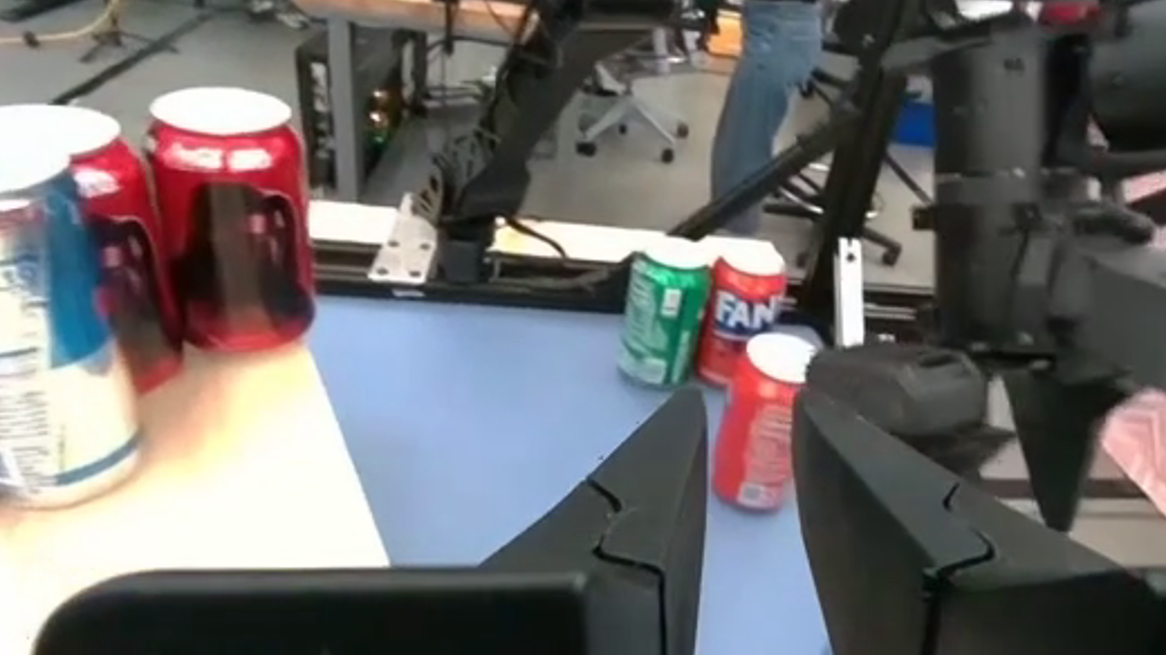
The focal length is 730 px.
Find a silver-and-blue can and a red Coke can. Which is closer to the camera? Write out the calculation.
Silver-and-blue can: pixel (43, 386), depth ≈ 24.7 cm
Red Coke can: pixel (223, 142), depth ≈ 30.8 cm
Comparison: 24.7 < 30.8
Answer: silver-and-blue can
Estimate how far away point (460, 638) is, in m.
0.036
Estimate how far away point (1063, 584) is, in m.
0.042
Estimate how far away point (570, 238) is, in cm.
84.6
